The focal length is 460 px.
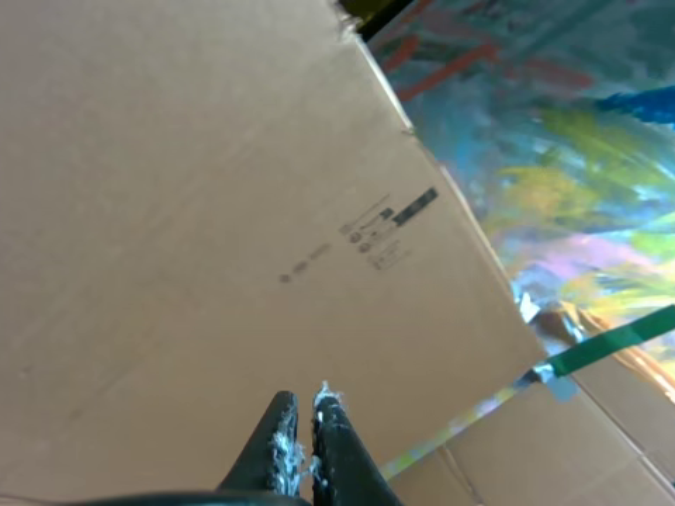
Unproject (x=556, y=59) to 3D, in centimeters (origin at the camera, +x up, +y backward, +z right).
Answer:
(62.6, -151.1, 70.5)

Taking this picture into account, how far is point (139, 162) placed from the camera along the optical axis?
42.4cm

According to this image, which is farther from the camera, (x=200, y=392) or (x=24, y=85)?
(x=200, y=392)

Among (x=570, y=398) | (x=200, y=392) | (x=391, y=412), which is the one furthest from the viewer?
(x=570, y=398)

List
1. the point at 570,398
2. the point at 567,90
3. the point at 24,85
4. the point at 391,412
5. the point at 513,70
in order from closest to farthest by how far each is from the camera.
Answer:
the point at 24,85 < the point at 391,412 < the point at 570,398 < the point at 567,90 < the point at 513,70

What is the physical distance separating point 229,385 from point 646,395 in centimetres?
81.0

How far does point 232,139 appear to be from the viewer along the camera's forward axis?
447 mm

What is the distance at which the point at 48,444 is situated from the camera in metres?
0.597

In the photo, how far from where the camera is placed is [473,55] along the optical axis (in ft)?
5.676

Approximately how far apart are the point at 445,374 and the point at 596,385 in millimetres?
343

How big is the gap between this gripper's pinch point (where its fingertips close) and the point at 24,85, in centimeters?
38.9

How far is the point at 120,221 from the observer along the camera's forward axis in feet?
1.478

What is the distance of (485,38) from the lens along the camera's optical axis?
68.16 inches

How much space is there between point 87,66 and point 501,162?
130.2 cm

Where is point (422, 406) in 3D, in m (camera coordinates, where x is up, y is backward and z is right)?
(-0.314, -0.938, 0.172)

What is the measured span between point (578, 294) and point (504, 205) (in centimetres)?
34.6

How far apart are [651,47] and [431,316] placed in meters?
1.178

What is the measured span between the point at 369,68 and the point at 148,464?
0.673 meters

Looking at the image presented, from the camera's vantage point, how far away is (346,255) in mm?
604

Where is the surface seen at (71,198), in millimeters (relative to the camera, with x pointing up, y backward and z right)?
(51, -417, -252)

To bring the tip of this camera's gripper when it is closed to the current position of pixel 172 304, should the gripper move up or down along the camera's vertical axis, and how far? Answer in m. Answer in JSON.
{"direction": "down", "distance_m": 0.028}

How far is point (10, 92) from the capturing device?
0.347 meters

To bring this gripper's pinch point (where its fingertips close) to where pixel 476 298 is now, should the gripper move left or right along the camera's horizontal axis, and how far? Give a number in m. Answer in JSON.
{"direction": "right", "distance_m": 0.234}

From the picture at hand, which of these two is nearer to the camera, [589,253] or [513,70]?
[589,253]

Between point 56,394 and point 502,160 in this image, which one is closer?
point 56,394

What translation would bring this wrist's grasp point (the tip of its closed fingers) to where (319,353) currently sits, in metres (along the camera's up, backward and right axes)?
(-0.122, -0.613, -0.022)

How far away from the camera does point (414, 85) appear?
183.1 centimetres
